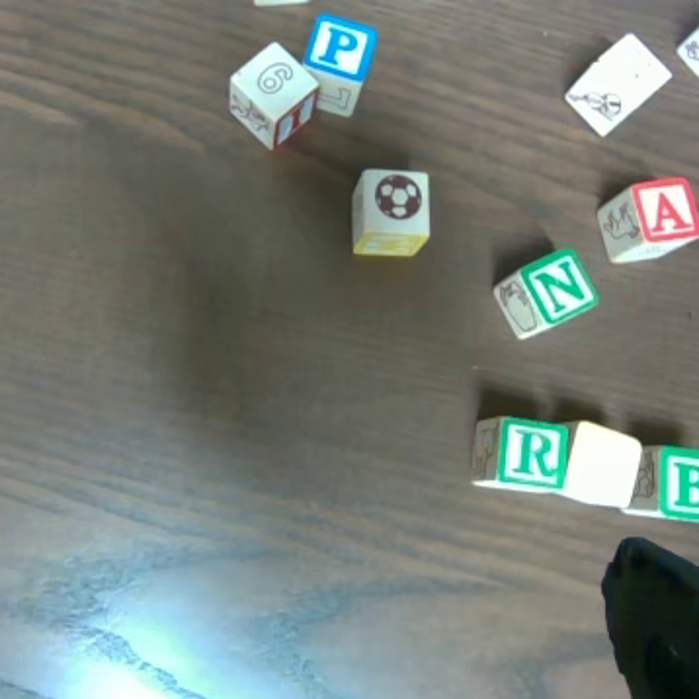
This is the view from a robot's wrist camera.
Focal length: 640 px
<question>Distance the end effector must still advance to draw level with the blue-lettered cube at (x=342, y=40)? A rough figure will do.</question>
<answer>10 inches in the pointing direction.</answer>
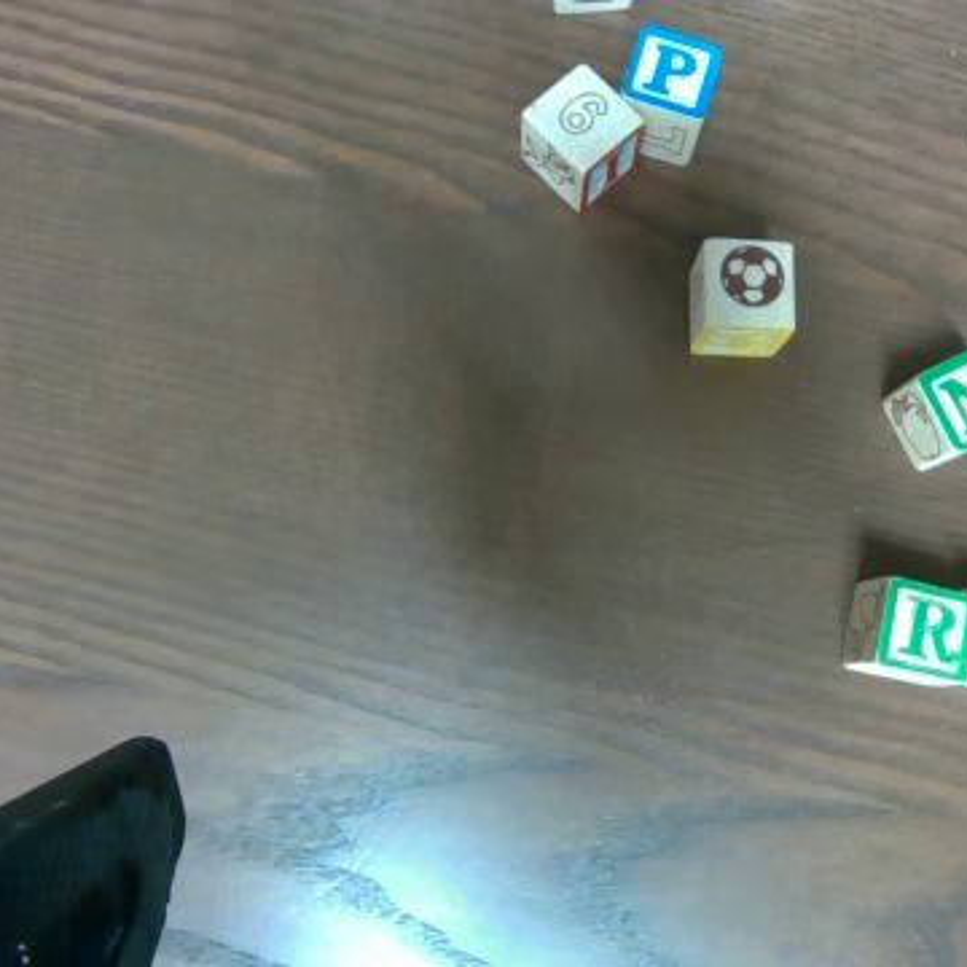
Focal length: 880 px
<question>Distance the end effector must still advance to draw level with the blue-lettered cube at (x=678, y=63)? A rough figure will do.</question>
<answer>10 inches in the pointing direction.</answer>
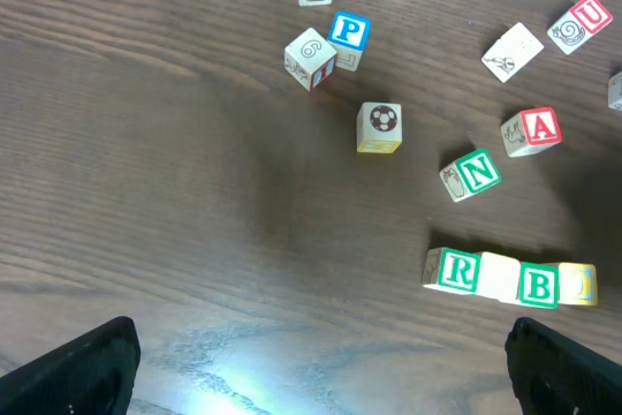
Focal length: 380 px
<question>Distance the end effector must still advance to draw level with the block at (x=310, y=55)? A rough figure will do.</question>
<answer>9 inches in the pointing direction.</answer>
